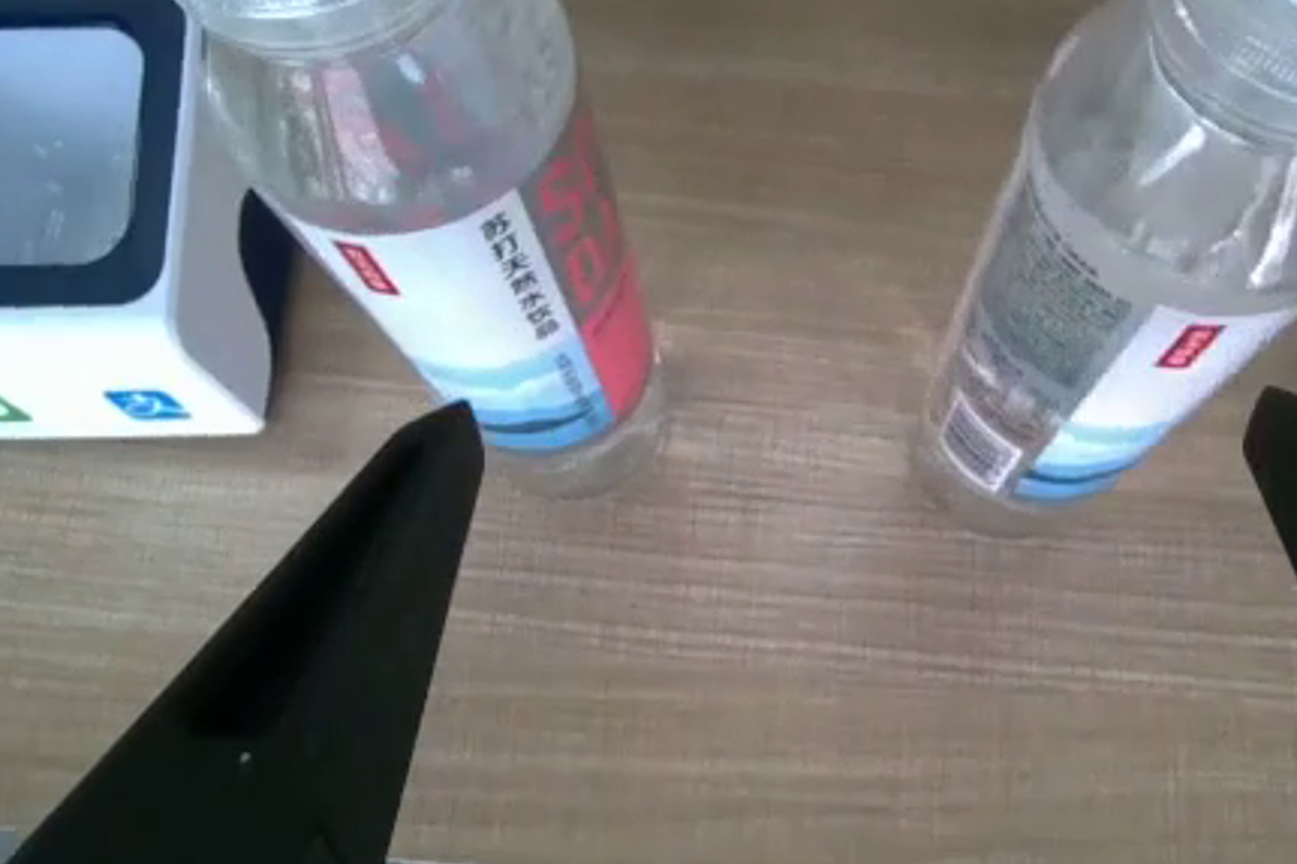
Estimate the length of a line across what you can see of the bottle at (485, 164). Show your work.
Actual size ≈ 5.1 cm
Endpoints: (306, 243), (590, 119)
Apparent size = √((590 − 306)² + (243 − 119)²) = 310 px
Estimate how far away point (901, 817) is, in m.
0.276
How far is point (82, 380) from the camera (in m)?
0.266
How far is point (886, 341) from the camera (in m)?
0.319
